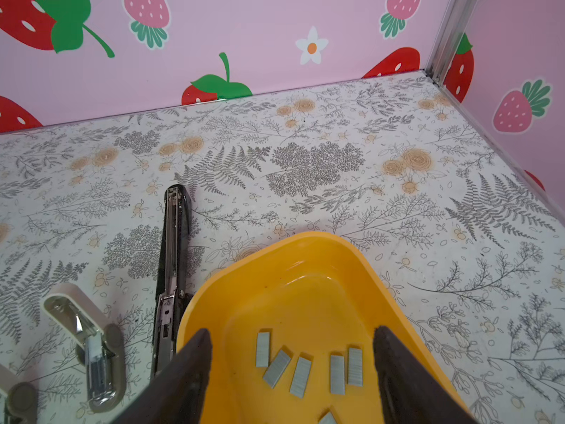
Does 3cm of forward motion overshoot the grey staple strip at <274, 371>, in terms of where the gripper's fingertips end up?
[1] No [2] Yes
1
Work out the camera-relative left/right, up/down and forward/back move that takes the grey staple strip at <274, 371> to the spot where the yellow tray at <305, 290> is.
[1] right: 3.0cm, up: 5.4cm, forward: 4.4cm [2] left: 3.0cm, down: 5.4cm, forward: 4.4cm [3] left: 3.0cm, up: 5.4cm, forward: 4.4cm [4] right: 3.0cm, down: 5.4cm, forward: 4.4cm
1
